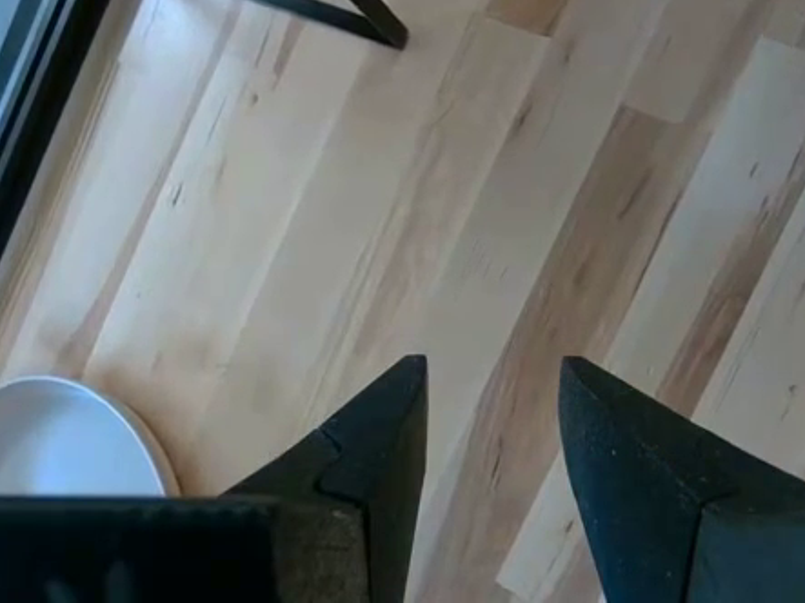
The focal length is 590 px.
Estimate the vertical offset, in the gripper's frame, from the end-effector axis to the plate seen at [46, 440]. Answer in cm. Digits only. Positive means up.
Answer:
-15.8
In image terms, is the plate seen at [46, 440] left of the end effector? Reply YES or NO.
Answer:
YES
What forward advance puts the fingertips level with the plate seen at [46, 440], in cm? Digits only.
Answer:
20.5
